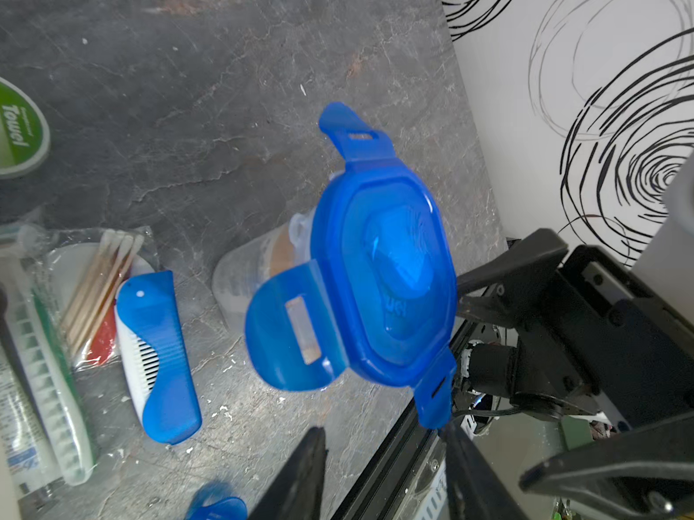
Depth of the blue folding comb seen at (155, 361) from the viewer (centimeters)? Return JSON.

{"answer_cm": 17.3}

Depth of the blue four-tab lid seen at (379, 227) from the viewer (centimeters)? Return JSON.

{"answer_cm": 11.3}

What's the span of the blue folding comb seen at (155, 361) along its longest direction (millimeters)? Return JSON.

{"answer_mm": 96}

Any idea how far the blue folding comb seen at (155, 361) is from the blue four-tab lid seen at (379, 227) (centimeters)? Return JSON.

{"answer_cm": 15.9}

